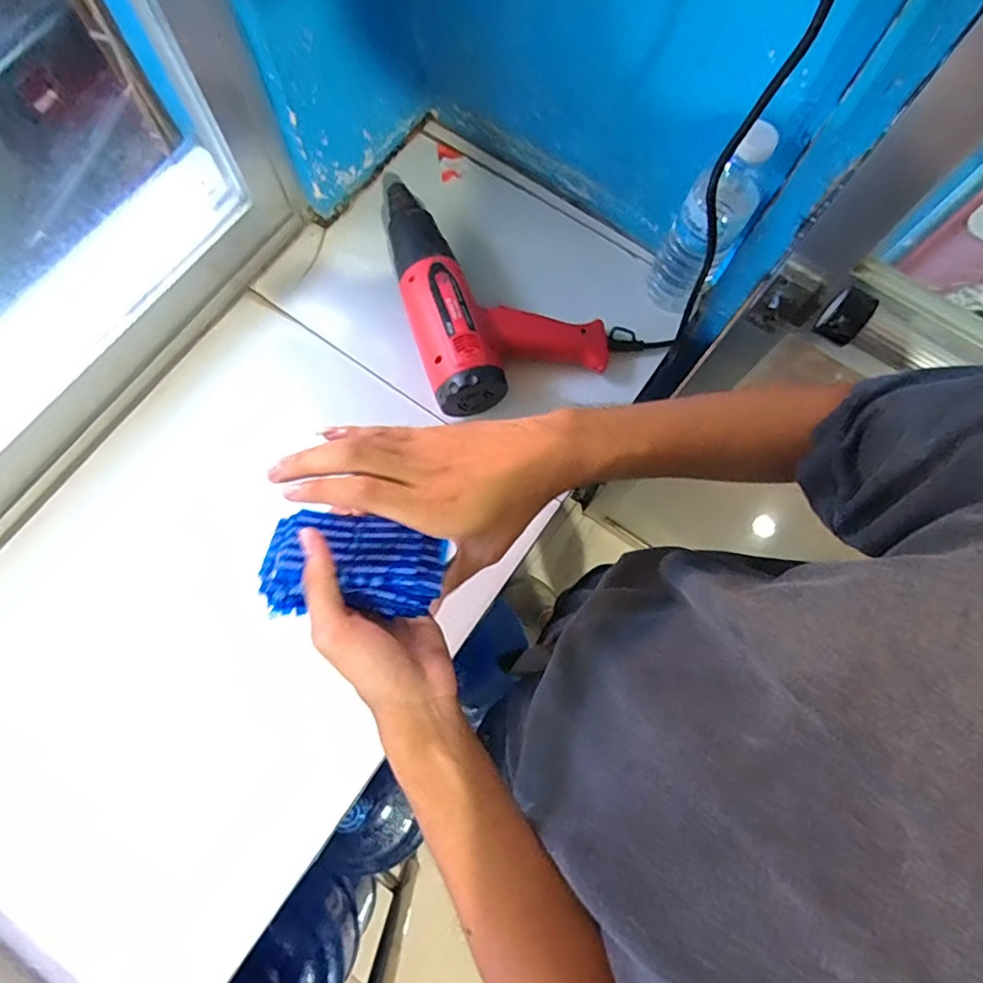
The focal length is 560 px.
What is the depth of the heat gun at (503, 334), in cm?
60.8
